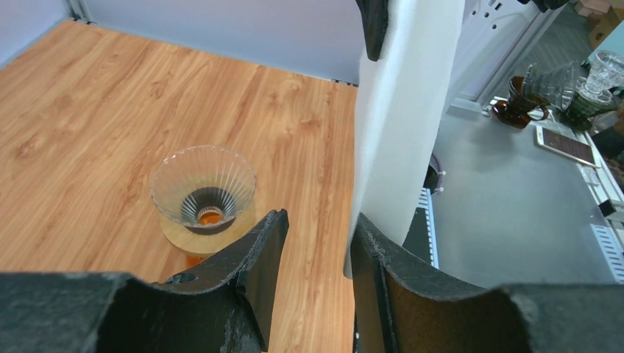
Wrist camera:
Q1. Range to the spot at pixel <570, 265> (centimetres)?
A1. 56.3 cm.

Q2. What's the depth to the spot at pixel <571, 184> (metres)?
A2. 0.692 m.

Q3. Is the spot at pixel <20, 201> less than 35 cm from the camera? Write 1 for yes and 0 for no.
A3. 0

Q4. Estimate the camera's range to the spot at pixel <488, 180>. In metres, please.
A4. 0.654 m.

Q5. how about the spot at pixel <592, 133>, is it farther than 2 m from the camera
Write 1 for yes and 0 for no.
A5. 0

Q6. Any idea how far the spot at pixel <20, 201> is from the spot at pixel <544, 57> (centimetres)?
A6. 383.6 cm.

